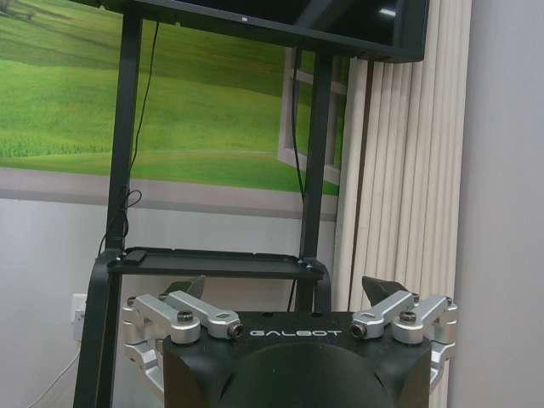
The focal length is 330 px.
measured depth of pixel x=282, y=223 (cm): 106
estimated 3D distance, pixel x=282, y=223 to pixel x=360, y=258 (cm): 26
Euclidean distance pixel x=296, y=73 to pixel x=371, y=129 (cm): 30
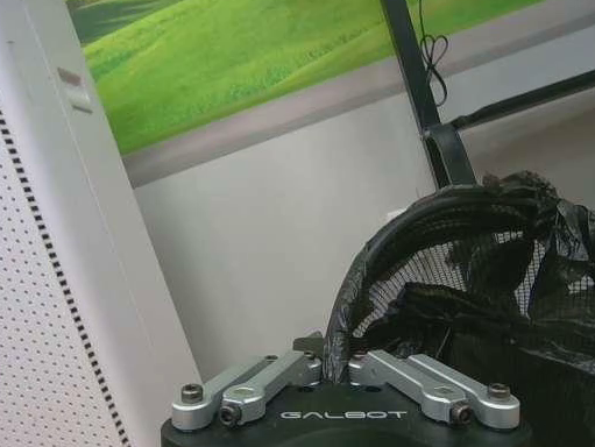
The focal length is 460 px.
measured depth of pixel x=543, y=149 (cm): 104
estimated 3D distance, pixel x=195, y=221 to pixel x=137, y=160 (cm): 21
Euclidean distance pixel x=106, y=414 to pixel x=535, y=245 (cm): 65
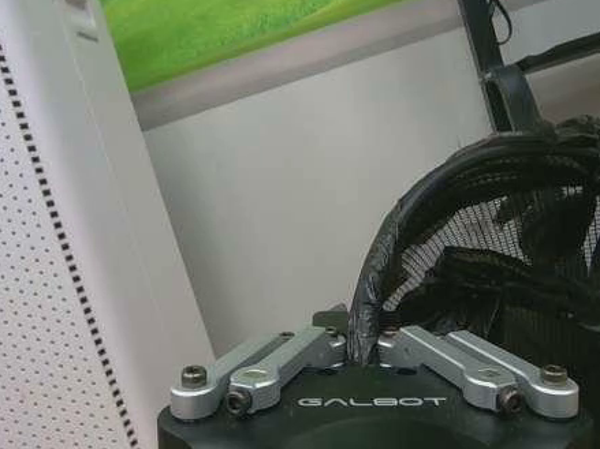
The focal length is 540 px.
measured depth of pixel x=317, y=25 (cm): 107
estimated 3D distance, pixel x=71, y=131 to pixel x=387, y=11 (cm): 65
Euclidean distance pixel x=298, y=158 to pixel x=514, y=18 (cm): 51
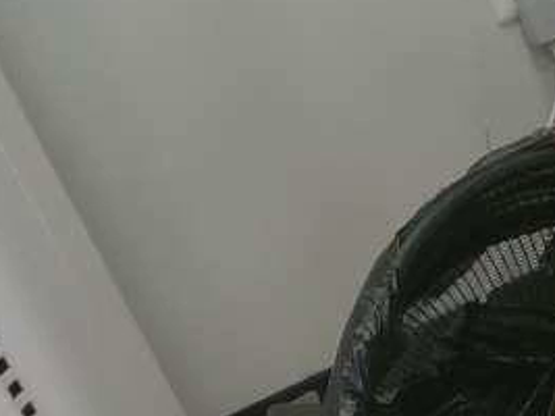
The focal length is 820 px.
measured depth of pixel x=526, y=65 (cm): 94
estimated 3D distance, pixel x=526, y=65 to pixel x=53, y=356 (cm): 69
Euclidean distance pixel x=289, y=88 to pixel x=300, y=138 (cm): 6
